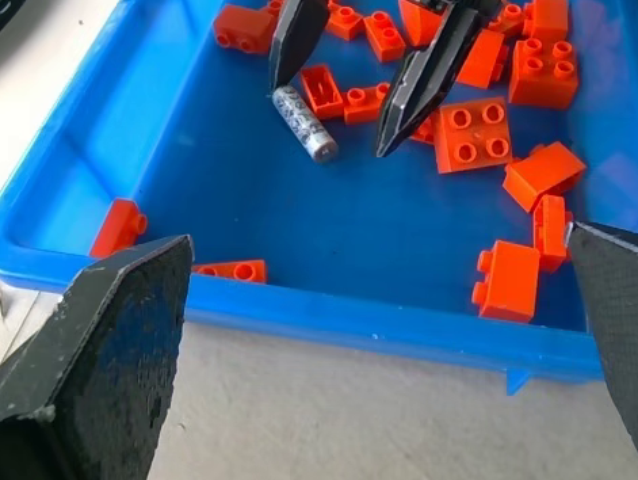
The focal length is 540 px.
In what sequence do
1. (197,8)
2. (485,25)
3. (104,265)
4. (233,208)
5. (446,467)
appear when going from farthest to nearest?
(197,8) → (233,208) → (485,25) → (446,467) → (104,265)

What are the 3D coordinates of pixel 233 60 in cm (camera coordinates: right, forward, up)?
(-4.6, 28.5, 9.6)

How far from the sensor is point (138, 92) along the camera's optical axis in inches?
9.41

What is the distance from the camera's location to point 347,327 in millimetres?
156

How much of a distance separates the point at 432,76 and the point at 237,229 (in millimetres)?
105

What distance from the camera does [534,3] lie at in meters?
0.28

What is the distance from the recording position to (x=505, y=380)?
202 millimetres

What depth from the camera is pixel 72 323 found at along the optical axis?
0.07m

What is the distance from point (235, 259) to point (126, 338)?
156mm

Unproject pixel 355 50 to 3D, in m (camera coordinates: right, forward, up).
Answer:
(0.020, 0.284, 0.102)

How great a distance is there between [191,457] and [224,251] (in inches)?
3.20

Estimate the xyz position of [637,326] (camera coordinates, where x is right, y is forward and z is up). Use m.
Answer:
(0.047, 0.077, -0.013)

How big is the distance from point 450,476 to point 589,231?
12.5 cm

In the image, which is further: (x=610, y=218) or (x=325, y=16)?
(x=325, y=16)

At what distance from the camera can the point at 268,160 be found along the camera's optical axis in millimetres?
252

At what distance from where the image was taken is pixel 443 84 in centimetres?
21.9

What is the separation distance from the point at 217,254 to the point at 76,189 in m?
0.06

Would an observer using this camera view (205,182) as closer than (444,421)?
No

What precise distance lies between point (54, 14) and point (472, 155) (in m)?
0.26

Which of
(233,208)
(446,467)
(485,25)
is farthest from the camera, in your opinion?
(233,208)

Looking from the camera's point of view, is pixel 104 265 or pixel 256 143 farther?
pixel 256 143

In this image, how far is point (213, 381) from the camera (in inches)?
8.11

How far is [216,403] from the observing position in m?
0.20
